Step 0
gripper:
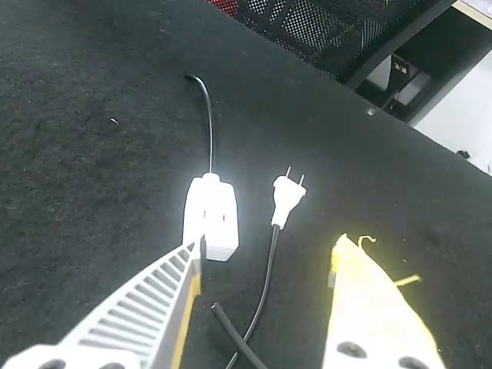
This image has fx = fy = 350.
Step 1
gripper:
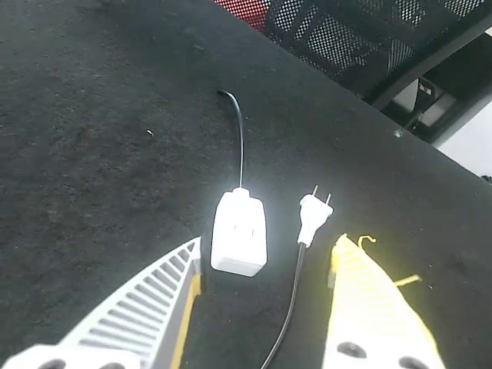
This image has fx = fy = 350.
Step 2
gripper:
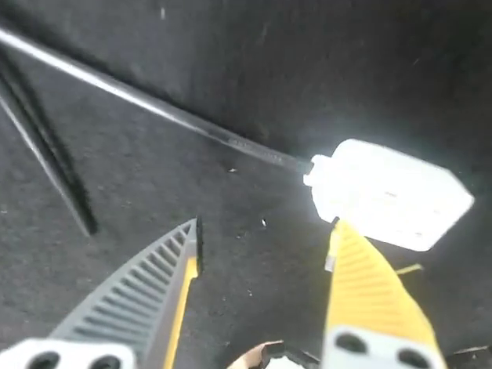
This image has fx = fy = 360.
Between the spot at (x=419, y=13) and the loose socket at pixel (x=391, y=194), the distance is 6.2 centimeters.
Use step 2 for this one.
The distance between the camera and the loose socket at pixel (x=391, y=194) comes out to 13.6 centimeters.
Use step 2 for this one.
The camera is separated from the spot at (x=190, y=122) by 12.3 centimeters.
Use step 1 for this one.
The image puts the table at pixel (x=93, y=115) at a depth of 25.2 centimeters.
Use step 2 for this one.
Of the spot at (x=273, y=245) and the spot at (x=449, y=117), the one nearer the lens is the spot at (x=449, y=117).
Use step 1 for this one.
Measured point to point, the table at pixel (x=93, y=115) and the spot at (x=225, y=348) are 17.9 centimeters apart.
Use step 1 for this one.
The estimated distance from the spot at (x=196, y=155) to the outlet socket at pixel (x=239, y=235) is 8.3 centimeters.
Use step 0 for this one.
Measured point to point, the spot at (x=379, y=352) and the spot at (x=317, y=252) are 17.6 centimeters apart.
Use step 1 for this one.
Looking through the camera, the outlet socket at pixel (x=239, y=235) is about 20.8 centimeters away.
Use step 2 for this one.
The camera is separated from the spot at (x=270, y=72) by 11.5 centimeters.
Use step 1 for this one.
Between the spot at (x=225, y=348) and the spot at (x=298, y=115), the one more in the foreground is the spot at (x=225, y=348).
